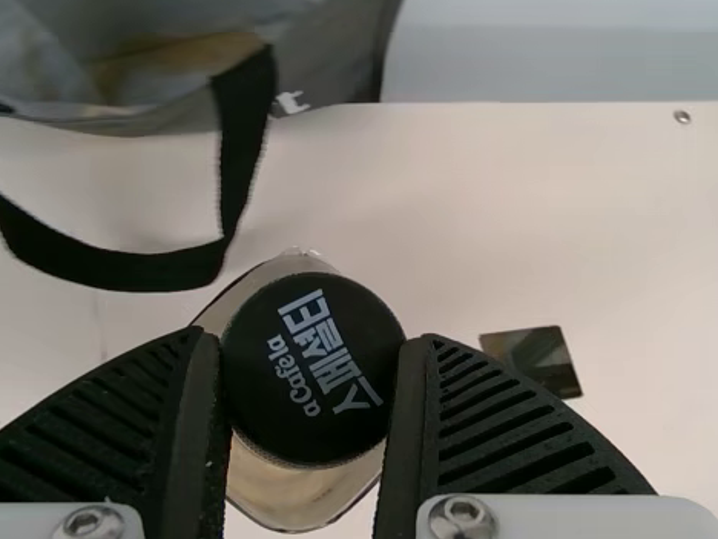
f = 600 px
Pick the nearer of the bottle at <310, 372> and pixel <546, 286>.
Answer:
The bottle at <310, 372>.
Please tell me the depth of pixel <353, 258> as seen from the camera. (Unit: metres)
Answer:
~0.406 metres.
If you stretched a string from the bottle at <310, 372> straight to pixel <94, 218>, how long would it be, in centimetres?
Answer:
~31.5 centimetres.
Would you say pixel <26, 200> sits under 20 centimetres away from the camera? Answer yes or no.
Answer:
No.
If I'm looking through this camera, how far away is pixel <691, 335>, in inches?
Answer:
~16.9 inches.
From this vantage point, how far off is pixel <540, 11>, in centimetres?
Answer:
~67.9 centimetres.
